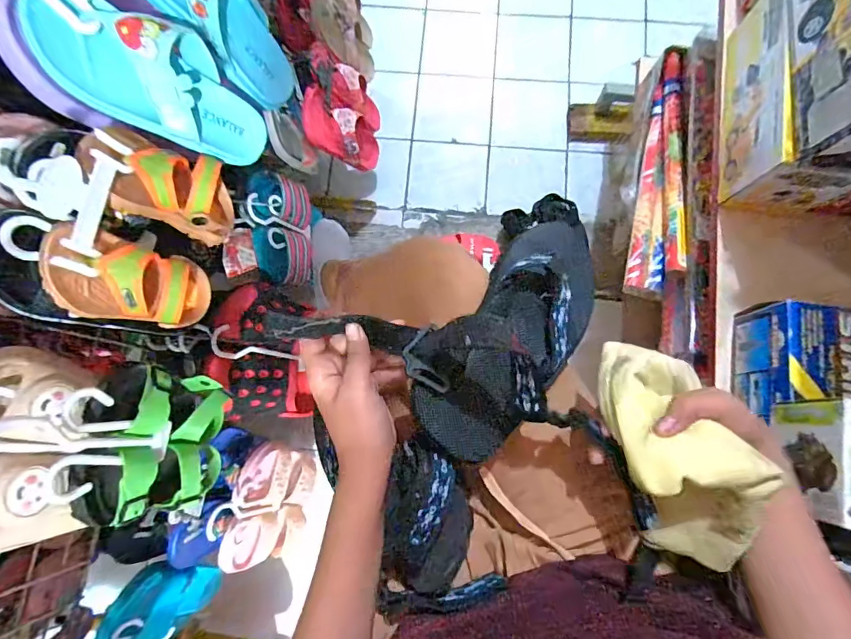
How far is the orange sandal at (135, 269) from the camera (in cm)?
39.3
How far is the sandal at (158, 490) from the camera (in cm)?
43.6
